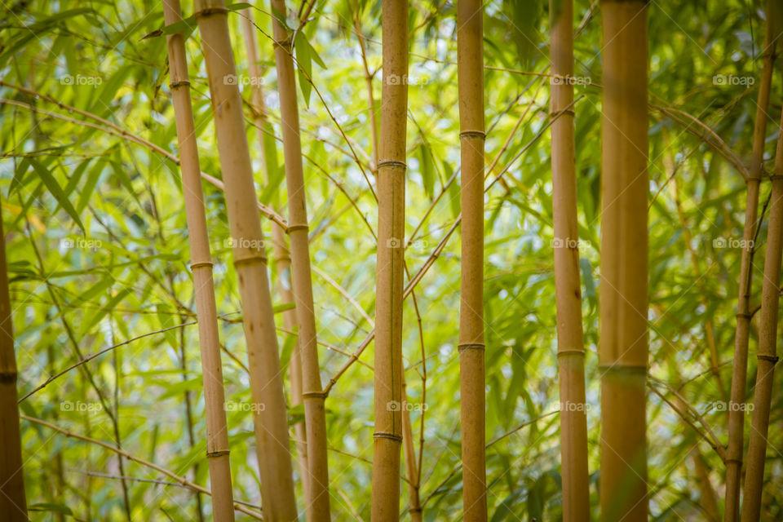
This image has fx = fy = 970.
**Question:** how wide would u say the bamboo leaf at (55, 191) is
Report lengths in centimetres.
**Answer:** 1.4 cm

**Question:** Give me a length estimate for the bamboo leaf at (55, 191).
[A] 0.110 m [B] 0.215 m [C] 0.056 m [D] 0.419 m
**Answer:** [A]

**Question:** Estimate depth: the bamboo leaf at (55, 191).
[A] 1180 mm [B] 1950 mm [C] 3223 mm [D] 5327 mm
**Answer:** [A]

